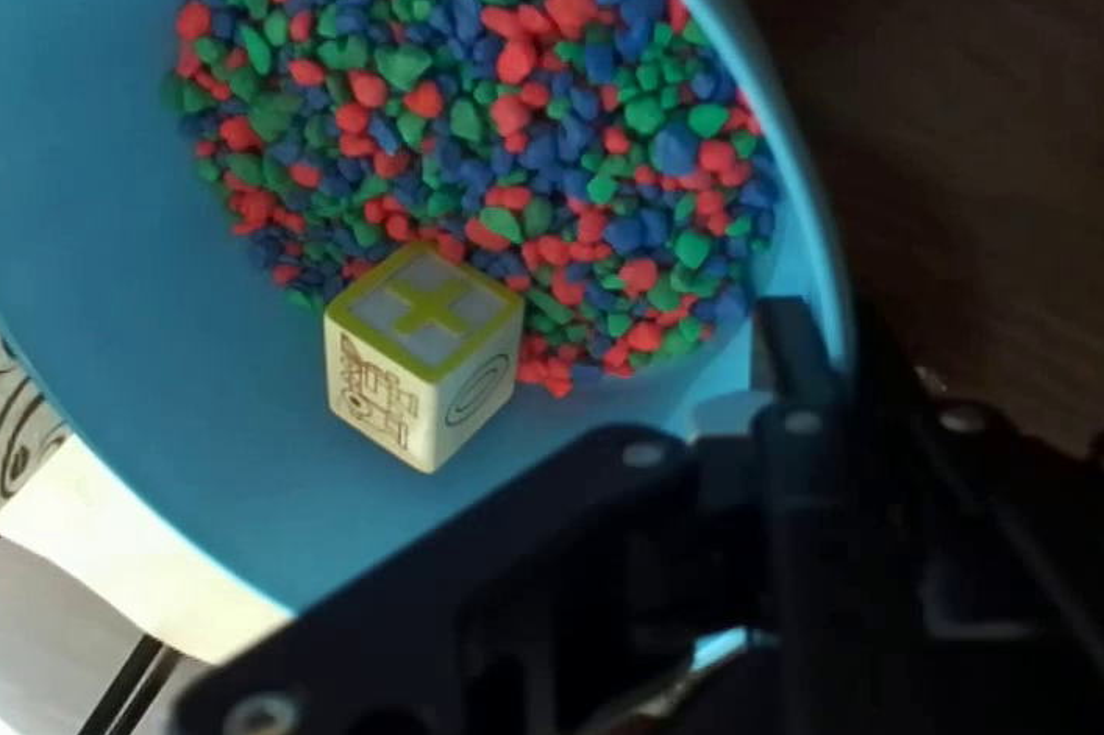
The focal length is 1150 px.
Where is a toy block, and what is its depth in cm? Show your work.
Pixel: (422, 358)
Edges: (363, 434), (472, 272)
Size in pixels = sqrt((472 - 363)^2 + (434 - 272)^2) = 195 px
Actual size: about 4.3 cm
Distance from the camera = focal length * actual size / size in pixels = 1150 * 4.3 / 195 = 25.4 cm
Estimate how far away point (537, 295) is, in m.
0.249
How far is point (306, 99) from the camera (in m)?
0.244
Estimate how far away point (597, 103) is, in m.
0.223
